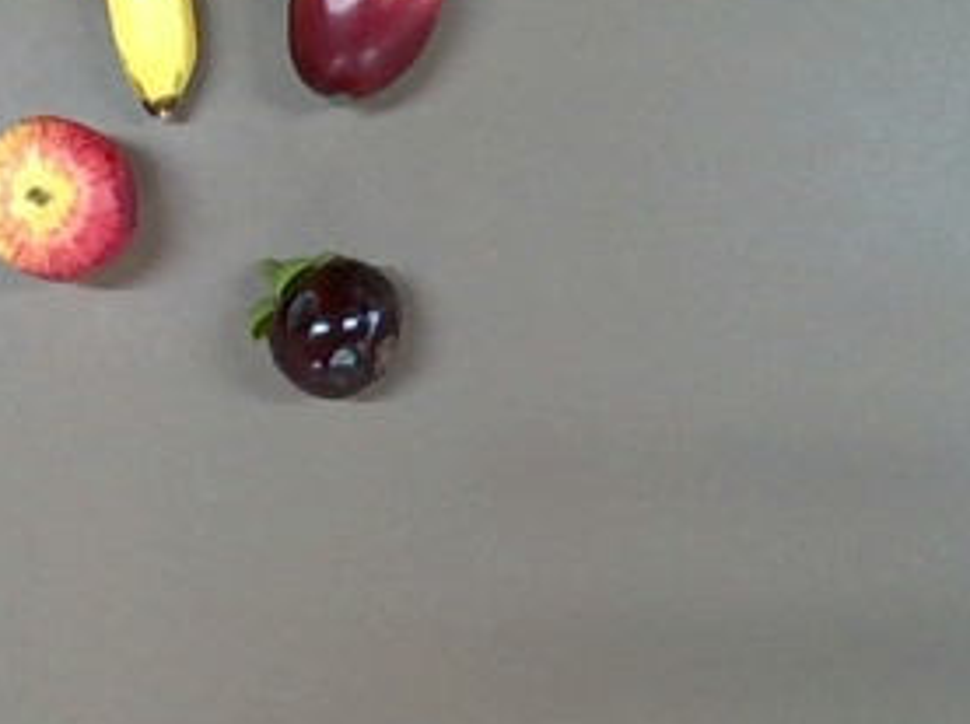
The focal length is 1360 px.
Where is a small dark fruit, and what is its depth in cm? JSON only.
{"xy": [330, 313], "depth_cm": 57.3}
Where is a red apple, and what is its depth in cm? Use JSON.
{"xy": [57, 204], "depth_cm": 56.2}
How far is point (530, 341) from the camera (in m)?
0.621
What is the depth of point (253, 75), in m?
0.612
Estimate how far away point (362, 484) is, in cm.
63.5
